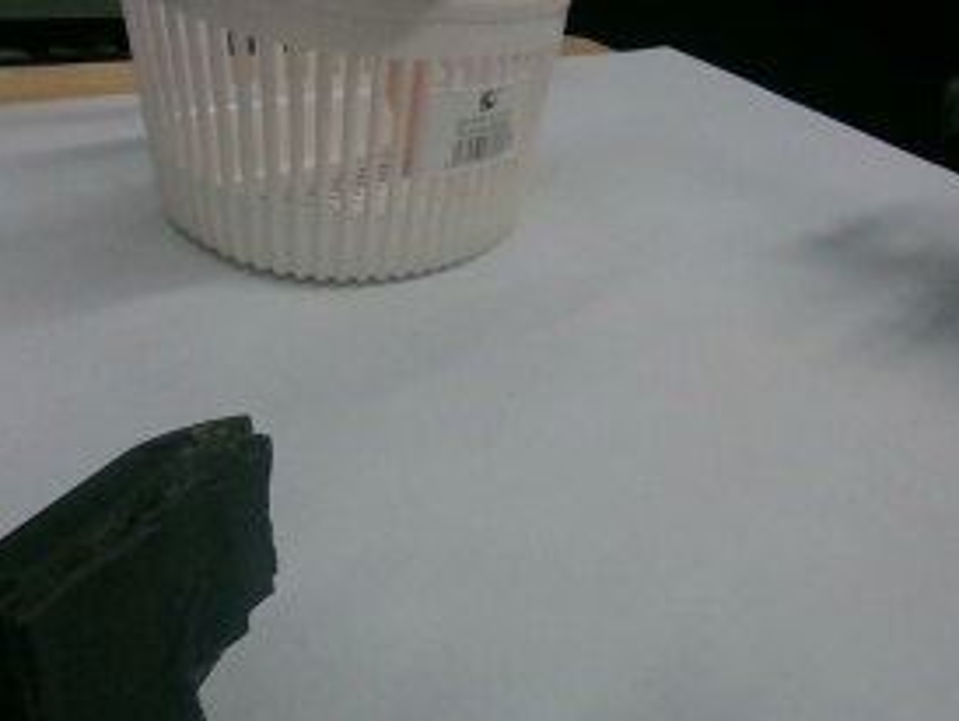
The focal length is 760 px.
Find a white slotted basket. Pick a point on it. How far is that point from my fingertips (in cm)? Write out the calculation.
Where the fingertips would meet: at (631, 471), depth ≈ 11.4 cm
White slotted basket: at (341, 113), depth ≈ 23.4 cm
Ahead = object depth − fingertip depth = 23.4 − 11.4 = 12.0 cm
Right of the fingertips ≈ -7.9 cm
Down from the fingertips ≈ -10.2 cm
Straight-line distance = √(ahead² + right² + down²) = √(12.0² + (-7.9)² + (-10.2)²) = 17.6 cm
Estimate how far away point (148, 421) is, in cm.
20.9
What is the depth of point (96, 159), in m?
0.313
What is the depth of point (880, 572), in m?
0.227
